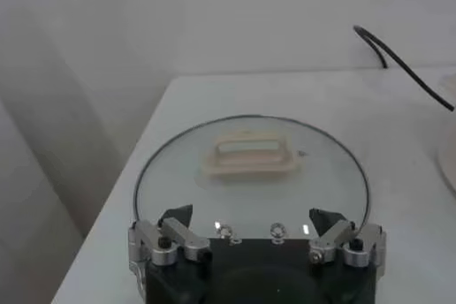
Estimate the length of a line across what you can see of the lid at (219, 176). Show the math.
Physical size ≈ 28.2 cm
Edges: (140, 176), (365, 176)
Size in the image = 365 − 140 = 225 px
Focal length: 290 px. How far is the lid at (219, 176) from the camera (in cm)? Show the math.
Distance = focal length × physical size / size in the image = 290 × 28.2 / 225 = 36.3 cm
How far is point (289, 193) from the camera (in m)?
0.333
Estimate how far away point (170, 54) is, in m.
0.597
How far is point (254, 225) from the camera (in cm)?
30.1
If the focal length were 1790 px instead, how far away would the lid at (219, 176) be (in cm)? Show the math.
Distance = focal length × physical size / size in the image = 1790 × 28.2 / 225 = 224.3 cm
